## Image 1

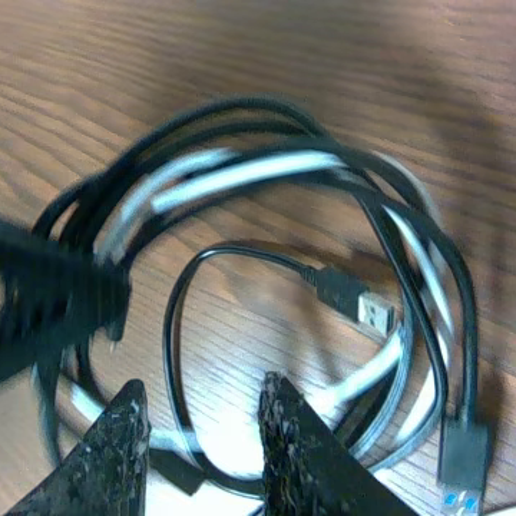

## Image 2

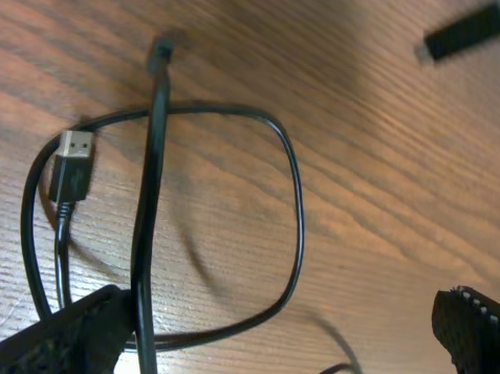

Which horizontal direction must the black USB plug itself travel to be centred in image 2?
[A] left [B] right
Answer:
B
